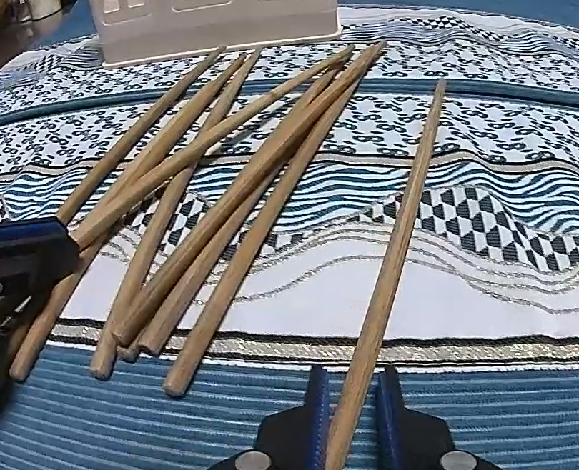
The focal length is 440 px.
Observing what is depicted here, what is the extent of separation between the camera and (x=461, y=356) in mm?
128

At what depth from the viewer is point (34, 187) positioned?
0.722ft

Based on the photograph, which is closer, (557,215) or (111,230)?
(557,215)

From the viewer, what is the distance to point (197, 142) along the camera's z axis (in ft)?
0.688

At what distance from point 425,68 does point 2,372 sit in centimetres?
27.8

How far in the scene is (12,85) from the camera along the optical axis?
0.346 metres

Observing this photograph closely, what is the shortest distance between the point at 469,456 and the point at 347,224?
0.360ft

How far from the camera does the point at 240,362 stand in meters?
0.137

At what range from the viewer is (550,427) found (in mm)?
106

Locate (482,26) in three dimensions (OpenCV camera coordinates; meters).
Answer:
(0.157, -0.182, 0.319)

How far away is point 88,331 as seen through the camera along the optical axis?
15.1 centimetres

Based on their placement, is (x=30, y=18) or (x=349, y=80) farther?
(x=30, y=18)

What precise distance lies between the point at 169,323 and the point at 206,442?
4.4cm

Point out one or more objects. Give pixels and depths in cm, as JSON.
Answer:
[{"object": "lone chopstick", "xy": [399, 241], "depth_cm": 16.2}]

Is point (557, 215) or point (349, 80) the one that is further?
point (349, 80)

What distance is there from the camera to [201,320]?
14.3 centimetres

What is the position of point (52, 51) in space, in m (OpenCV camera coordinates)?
(-0.260, -0.199, 0.396)

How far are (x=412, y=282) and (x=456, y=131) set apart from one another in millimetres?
97
